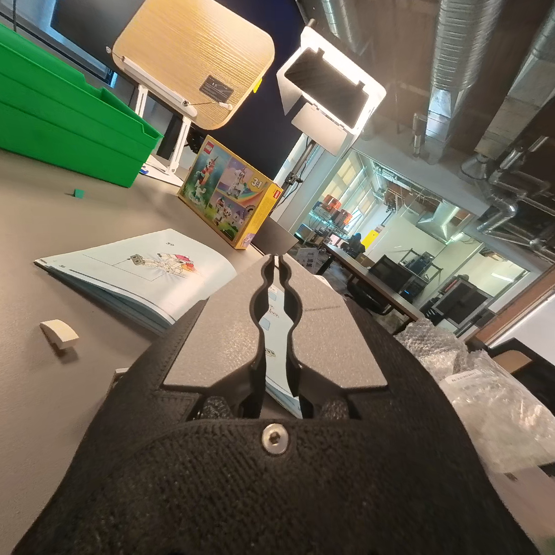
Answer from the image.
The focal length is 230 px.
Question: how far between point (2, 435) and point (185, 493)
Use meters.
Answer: Roughly 0.115 meters.

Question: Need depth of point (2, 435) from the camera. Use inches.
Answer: The depth is 3.8 inches.

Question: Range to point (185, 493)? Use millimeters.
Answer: It's about 43 millimeters away.

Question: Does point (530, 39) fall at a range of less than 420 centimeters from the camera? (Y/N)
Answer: Y

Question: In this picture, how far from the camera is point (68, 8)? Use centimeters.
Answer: About 92.8 centimeters.

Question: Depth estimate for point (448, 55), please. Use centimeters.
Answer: About 219.1 centimeters from the camera.

